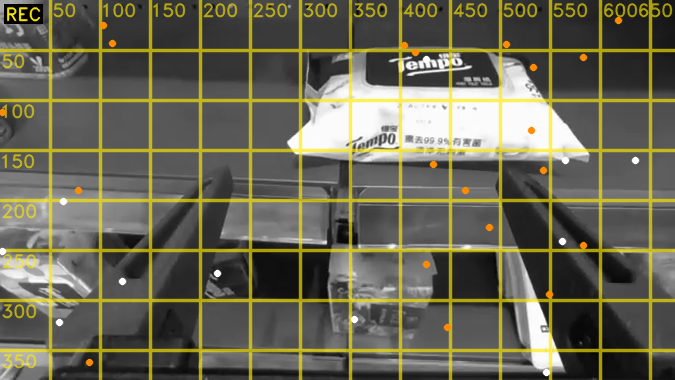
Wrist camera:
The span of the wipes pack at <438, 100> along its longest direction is 173 mm.
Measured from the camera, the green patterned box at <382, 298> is 456 mm away.
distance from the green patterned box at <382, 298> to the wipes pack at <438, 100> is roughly 302 mm
